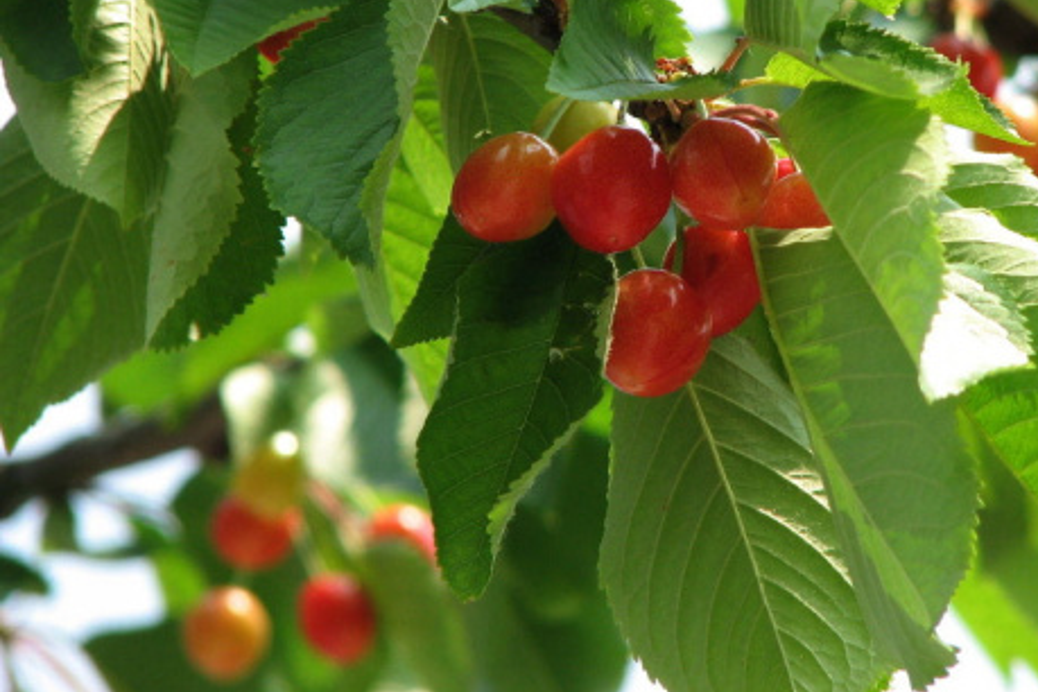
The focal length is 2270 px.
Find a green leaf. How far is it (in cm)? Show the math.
Position in the image: (876, 444)
Opposite edges: (803, 236), (948, 665)
Size in pixels = sqrt((948 - 803)**2 + (665 - 236)**2) = 453 px
Actual size ~ 7.3 cm
Distance from the camera = focal length * actual size / size in pixels = 2270 * 7.3 / 453 = 36.6 cm
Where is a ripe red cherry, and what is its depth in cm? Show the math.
Position in the image: (656, 333)
Opposite edges: (645, 394), (665, 270)
Size in pixels = sqrt((665 - 645)**2 + (394 - 270)**2) = 126 px
Actual size ~ 2.1 cm
Distance from the camera = focal length * actual size / size in pixels = 2270 * 2.1 / 126 = 37.8 cm
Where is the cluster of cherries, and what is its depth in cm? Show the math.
Position in the image: (629, 209)
Opposite edges: (471, 154), (756, 277)
Size in pixels = sqrt((756 - 471)**2 + (277 - 154)**2) = 310 px
Actual size ~ 5.2 cm
Distance from the camera = focal length * actual size / size in pixels = 2270 * 5.2 / 310 = 38.1 cm
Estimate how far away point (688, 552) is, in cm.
40.5
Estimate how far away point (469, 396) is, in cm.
38.2
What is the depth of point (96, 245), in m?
0.460
